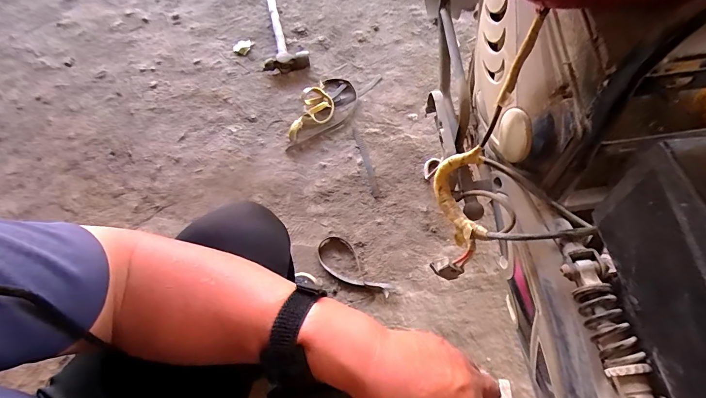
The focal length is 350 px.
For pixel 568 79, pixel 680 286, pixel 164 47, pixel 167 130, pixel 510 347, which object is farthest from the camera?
pixel 164 47

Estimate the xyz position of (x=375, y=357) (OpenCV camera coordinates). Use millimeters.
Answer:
(17, 121, 263)

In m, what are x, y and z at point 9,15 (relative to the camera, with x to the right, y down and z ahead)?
(-1.065, -0.568, 1.072)

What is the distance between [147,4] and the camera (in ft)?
3.659

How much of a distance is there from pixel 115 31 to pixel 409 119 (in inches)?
37.15

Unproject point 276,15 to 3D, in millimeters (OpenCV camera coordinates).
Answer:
(-229, -545, 1028)

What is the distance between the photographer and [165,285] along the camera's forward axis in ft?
0.851

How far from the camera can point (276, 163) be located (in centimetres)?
89.6

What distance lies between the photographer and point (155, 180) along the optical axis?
86.3 centimetres

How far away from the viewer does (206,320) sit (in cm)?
26.0

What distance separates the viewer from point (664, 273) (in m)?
0.261

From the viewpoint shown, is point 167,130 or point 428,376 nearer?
point 428,376

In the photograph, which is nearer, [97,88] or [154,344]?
[154,344]

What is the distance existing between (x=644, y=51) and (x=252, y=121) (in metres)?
0.839

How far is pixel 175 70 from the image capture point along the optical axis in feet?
3.293

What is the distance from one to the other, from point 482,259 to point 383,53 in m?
0.612

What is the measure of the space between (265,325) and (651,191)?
31.7 cm

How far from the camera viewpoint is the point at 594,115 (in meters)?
0.305

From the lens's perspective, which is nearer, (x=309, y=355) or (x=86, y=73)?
(x=309, y=355)

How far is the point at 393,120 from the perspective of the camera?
0.902 metres

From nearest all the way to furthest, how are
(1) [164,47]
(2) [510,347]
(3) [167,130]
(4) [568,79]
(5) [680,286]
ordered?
(5) [680,286] → (4) [568,79] → (2) [510,347] → (3) [167,130] → (1) [164,47]

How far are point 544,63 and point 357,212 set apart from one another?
0.541 meters

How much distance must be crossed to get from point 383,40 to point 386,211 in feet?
1.663
